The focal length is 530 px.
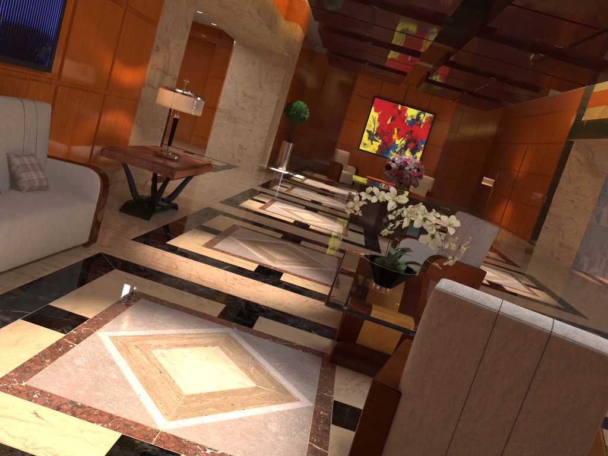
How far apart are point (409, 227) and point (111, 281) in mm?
5941

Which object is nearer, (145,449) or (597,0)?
(145,449)

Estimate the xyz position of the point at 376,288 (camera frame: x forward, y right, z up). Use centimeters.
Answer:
(318, 44, -49)

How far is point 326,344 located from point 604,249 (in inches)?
429

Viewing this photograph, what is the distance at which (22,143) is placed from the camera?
3392mm

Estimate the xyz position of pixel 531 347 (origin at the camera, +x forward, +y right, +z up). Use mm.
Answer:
(1496, 647, -398)

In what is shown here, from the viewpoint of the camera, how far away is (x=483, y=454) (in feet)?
5.26

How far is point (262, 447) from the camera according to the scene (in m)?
2.14

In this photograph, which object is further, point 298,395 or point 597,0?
point 597,0

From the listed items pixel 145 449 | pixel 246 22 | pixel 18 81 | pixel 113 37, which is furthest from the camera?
pixel 246 22

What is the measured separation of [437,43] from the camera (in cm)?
1281

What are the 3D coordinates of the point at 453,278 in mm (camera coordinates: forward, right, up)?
(4429, 1262, -605)

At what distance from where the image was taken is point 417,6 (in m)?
7.46

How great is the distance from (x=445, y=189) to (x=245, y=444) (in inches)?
691

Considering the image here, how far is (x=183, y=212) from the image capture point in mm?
5867

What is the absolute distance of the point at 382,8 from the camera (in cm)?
782

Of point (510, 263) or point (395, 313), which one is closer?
point (395, 313)

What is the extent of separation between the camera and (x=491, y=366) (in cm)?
155

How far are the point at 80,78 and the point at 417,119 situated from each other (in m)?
13.3

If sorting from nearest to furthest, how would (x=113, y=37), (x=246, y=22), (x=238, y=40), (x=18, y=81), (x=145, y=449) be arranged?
(x=145, y=449) → (x=18, y=81) → (x=113, y=37) → (x=246, y=22) → (x=238, y=40)

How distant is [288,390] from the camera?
266 cm

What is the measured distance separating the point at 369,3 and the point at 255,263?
4912 millimetres

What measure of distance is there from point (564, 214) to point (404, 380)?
11.6 meters
